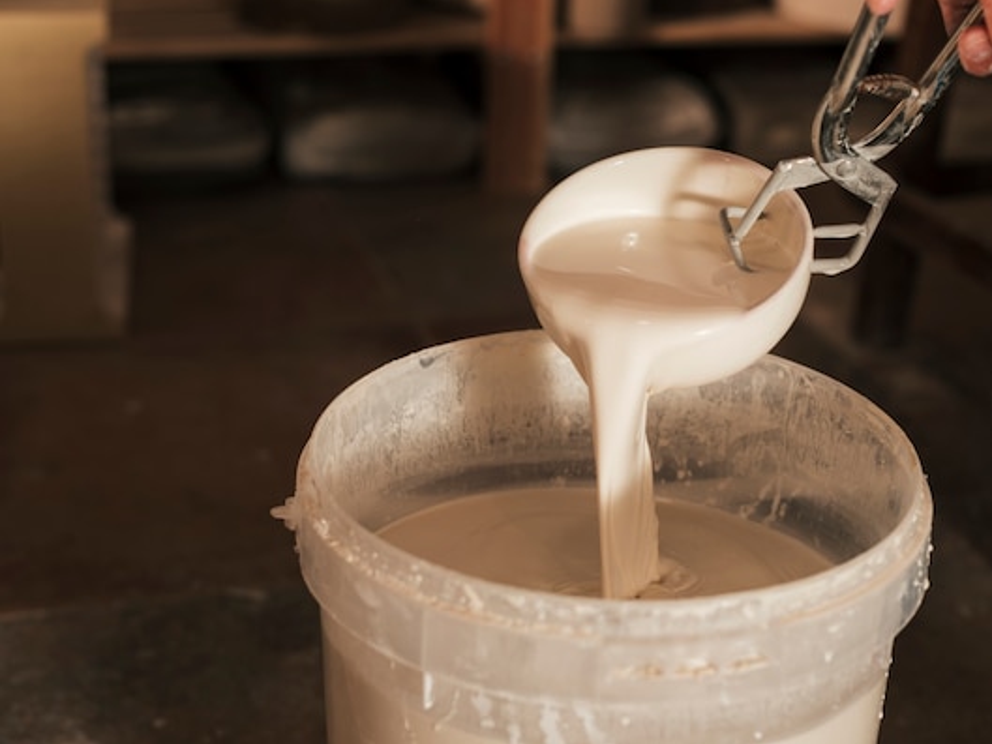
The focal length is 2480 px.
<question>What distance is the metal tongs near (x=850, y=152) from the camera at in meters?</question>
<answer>Roughly 1.14 m</answer>
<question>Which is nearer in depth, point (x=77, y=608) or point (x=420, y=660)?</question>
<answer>Point (x=420, y=660)</answer>
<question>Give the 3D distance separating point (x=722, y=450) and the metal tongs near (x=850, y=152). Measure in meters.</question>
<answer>Roughly 0.21 m</answer>
